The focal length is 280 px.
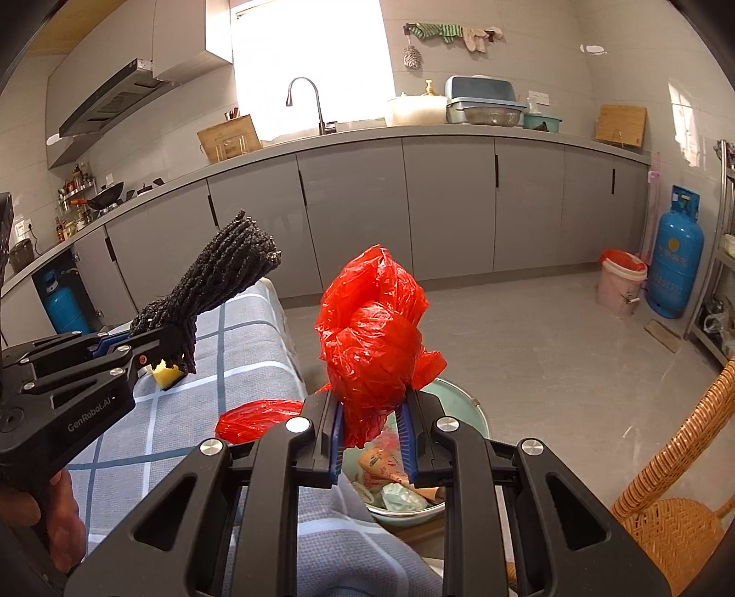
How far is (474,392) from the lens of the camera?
82.5cm

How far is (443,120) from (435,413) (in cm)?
122.9

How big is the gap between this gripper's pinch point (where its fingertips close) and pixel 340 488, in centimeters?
16.0

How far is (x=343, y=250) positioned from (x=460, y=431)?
1194 millimetres

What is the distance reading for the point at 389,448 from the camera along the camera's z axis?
1.333ft

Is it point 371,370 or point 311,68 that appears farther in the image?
point 311,68

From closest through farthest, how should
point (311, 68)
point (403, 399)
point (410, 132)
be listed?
point (403, 399)
point (410, 132)
point (311, 68)

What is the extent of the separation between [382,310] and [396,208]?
111.7 centimetres

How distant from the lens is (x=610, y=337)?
0.88 m

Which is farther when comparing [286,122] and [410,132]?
[286,122]

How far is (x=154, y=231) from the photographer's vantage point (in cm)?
111.1

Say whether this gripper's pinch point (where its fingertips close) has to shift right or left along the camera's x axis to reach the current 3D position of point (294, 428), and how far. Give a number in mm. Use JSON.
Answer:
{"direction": "left", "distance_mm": 22}

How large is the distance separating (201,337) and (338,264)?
911 mm

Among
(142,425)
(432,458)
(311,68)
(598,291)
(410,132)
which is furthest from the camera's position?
(311,68)

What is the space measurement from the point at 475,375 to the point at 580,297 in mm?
800

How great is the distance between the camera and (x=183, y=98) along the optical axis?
1.19m

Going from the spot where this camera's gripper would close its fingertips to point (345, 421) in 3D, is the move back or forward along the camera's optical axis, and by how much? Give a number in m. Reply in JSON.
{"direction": "back", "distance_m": 0.038}

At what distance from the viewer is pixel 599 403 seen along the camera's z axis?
651 millimetres

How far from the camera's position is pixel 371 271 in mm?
107

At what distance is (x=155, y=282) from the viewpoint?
1.26 metres

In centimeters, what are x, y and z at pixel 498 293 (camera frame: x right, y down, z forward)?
(62.7, -4.2, 127.4)

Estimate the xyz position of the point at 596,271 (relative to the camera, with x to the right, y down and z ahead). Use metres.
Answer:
(1.389, -0.183, 1.305)

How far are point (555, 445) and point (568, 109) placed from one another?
6.772 feet

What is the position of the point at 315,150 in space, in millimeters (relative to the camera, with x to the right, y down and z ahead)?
(-210, -598, 1000)

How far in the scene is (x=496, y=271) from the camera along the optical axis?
4.259 ft

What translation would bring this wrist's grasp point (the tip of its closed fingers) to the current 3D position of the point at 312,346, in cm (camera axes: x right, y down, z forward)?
(-22.8, 14.6, 99.7)

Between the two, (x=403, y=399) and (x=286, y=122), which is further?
(x=286, y=122)
